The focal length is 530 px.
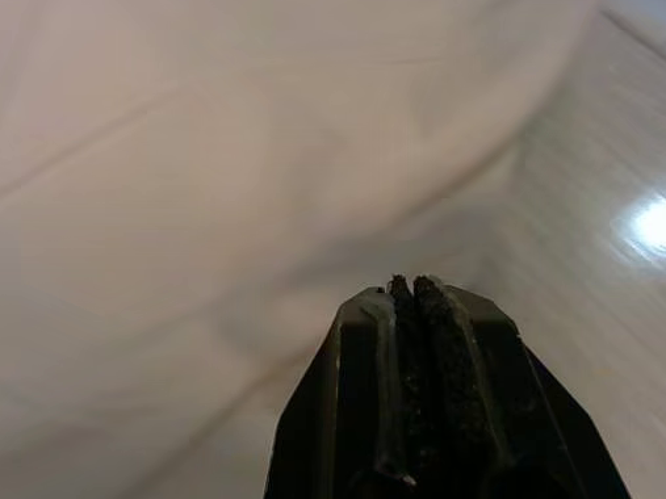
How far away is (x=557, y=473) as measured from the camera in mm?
58

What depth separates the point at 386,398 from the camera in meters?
0.066

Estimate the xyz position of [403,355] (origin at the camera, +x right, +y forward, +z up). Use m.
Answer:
(0.010, 0.073, -0.015)

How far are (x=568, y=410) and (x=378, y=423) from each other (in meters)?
0.024

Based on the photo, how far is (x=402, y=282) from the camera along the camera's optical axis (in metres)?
0.096

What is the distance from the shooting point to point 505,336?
0.243ft

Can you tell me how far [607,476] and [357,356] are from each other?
0.108 feet

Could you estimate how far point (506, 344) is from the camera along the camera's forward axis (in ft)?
0.239

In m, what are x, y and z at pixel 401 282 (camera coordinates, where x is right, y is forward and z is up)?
(0.012, 0.096, -0.006)

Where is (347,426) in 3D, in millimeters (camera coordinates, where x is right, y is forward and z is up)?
(2, 63, -21)

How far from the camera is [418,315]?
0.273 feet

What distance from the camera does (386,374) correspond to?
2.72 inches

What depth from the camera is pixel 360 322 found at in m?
0.080

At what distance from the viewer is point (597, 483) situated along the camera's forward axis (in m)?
0.059
